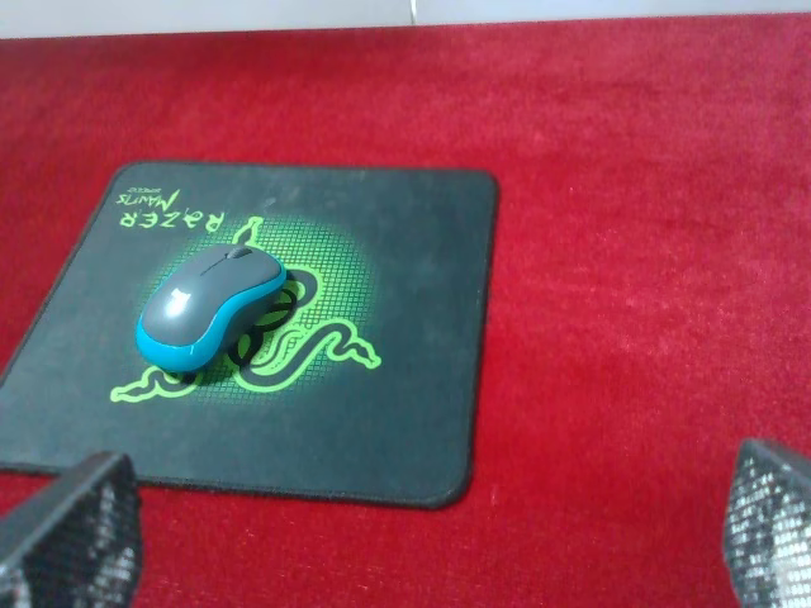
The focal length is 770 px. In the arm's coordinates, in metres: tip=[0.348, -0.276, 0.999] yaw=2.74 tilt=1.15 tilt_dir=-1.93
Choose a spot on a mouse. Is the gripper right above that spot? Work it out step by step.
Mouse: pixel (209, 305)
Where the gripper would land: below the picture
Offset right in the picture ≈ -0.116 m
Offset up in the picture ≈ 0.221 m
Picture right, in the arm's axes = (cos(yaw), sin(yaw)) = (cos(2.74), sin(2.74)) = (-0.920, 0.391)
Picture up, in the arm's axes = (-sin(yaw), cos(yaw)) = (-0.391, -0.920)
Move = offset right * picture right + offset up * picture up = -0.116 * (-0.920, 0.391) + 0.221 * (-0.391, -0.920) = (0.020, -0.249) m
Target = tip + move = (0.348, -0.276) + (0.020, -0.249) = (0.368, -0.525) m
Distance to move = sqrt(0.020^2 + (-0.249)^2) = 0.250 m
Lined up (within 0.02 m)? 0.250 >= 0.02, so no
